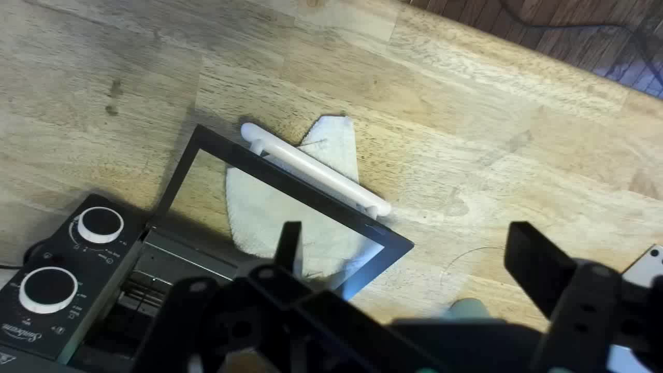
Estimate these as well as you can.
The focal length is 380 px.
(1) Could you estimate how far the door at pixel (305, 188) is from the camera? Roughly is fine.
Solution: The distance between the lens and the door at pixel (305, 188) is 0.41 m.
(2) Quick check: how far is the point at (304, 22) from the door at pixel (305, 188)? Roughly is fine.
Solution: The segment joining the point at (304, 22) and the door at pixel (305, 188) has a length of 0.17 m.
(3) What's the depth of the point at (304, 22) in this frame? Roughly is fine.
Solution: Along the camera's viewing axis, the point at (304, 22) is 0.39 m out.
